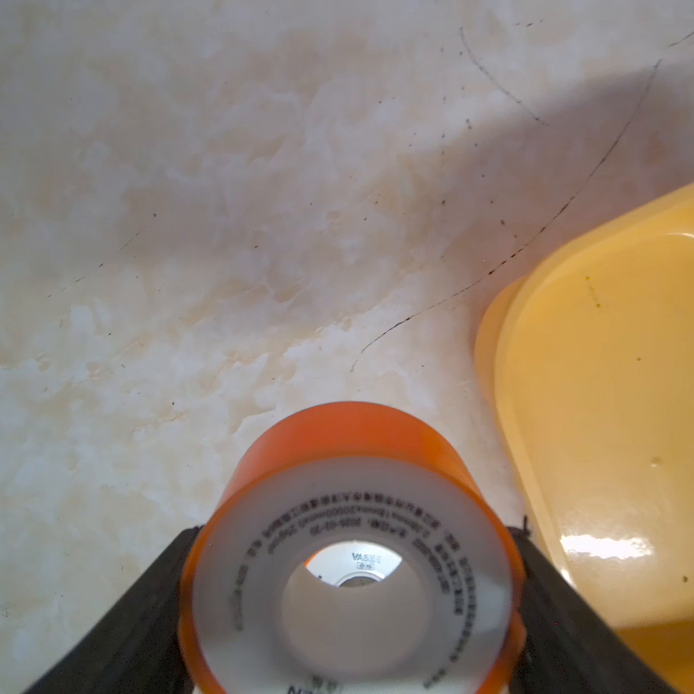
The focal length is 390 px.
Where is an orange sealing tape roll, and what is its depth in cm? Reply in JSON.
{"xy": [350, 475], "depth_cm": 6.8}
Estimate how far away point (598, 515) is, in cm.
19.7
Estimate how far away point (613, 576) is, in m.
0.199
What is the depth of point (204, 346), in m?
0.201
